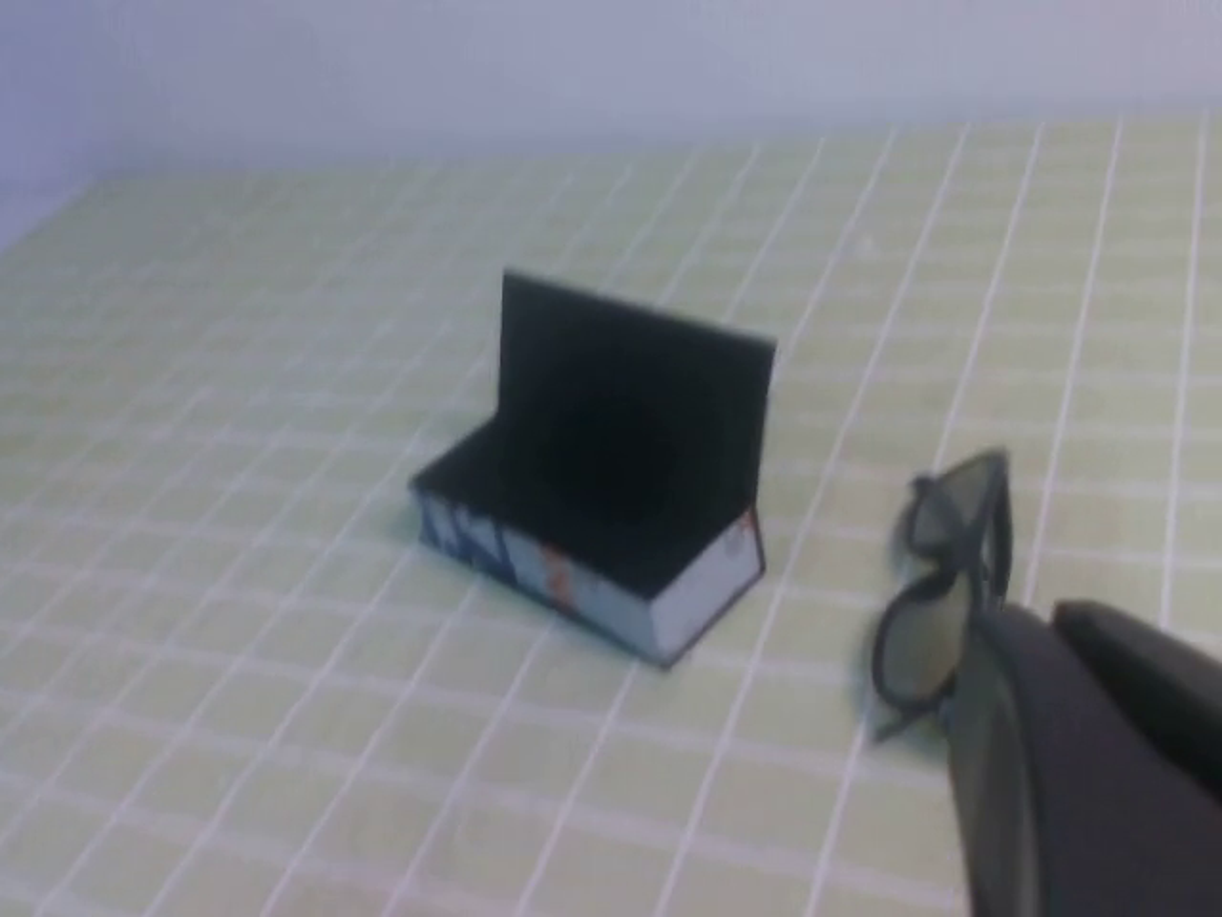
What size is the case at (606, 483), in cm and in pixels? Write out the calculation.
Actual size ~ 14.0 cm
Edge pixels: (552, 605), (681, 317)
Apparent size = sqrt((681 - 552)**2 + (605 - 317)**2) = 316 px
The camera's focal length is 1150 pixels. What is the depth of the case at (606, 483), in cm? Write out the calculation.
Distance from the camera = focal length * actual size / apparent size = 1150 * 14.0 / 316 = 50.9 cm
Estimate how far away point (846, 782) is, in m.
0.42
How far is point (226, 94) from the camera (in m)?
1.05
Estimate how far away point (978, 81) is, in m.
0.79
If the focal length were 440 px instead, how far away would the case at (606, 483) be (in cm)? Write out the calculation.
Distance from the camera = focal length * actual size / apparent size = 440 * 14.0 / 316 = 19.5 cm
